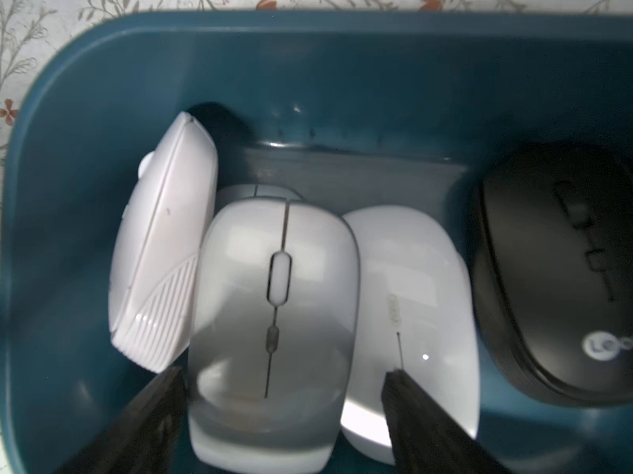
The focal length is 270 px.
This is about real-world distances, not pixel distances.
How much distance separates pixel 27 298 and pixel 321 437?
109mm

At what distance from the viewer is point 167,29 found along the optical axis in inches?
2.70

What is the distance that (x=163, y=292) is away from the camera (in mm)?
87

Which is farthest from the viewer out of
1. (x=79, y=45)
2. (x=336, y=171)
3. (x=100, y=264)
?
(x=336, y=171)

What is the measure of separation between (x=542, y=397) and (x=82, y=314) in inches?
7.31

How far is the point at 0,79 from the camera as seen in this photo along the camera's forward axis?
0.137m

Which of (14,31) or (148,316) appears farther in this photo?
(14,31)

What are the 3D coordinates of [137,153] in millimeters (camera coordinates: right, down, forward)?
(-72, -31, 99)

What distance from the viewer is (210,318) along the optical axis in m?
0.085

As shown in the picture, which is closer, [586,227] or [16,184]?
[16,184]

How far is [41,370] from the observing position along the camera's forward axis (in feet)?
0.280

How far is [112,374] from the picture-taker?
109 millimetres

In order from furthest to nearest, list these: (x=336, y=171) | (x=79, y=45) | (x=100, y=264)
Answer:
(x=336, y=171), (x=100, y=264), (x=79, y=45)

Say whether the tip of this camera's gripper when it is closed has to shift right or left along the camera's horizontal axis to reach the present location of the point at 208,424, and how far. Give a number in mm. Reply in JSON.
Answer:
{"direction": "left", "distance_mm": 27}

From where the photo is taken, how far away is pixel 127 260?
0.085m

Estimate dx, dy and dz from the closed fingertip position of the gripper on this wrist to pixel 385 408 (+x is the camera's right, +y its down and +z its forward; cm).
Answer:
(3.5, 0.9, 0.7)

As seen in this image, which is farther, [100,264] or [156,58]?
[100,264]

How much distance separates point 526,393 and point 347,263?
0.315 feet

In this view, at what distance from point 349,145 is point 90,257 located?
0.120 meters

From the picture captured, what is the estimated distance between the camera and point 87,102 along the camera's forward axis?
7.6cm

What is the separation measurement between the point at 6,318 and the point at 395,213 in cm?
14.3

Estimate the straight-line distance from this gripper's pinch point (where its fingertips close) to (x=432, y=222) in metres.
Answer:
0.082

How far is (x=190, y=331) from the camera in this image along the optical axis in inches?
3.60

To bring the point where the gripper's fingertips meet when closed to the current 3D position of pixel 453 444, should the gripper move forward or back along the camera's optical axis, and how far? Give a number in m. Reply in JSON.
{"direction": "back", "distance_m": 0.029}

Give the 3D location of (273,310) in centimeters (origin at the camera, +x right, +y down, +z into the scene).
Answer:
(-1.4, 2.2, 8.4)

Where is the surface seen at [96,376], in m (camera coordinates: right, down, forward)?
(-0.093, 0.055, 0.103)

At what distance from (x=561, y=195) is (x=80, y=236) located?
7.26 inches
